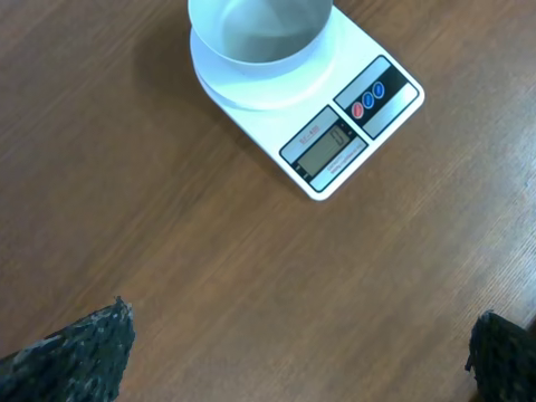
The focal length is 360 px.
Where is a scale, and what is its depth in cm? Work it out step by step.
Position in the image: (321, 113)
Endpoints: (245, 130), (353, 22)
Span in the image = √((353 − 245)² + (130 − 22)²) = 153 px
Actual span ≈ 15.2 cm
Distance = focal length × actual span / span in the image = 360 × 15.2 / 153 = 35.8 cm
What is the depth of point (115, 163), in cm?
36.7
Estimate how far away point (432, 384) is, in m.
0.32
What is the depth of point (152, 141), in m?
0.37
